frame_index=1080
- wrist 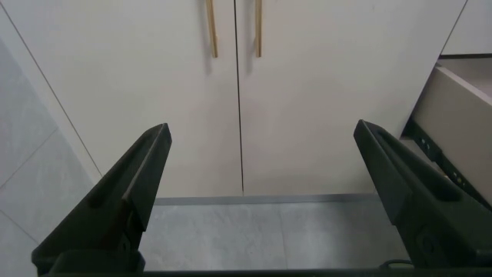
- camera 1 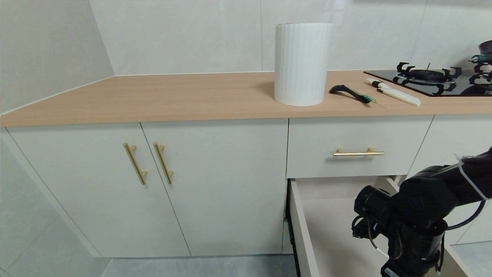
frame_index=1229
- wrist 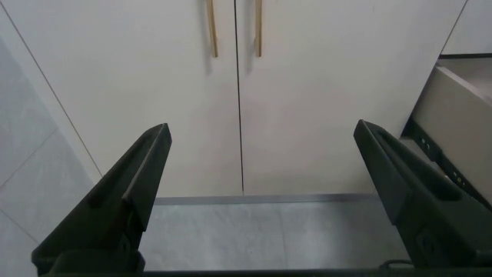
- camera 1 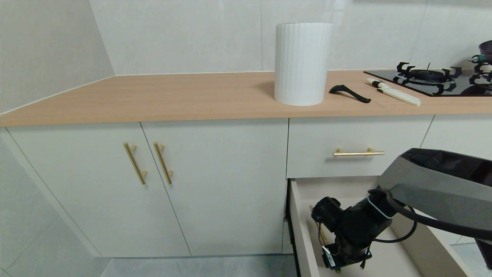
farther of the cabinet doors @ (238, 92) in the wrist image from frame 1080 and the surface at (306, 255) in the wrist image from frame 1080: the surface at (306, 255) in the wrist image from frame 1080
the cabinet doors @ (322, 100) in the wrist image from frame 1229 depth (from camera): 0.55 m
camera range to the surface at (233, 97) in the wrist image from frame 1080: 0.54 m
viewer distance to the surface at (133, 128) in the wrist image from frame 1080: 0.59 m
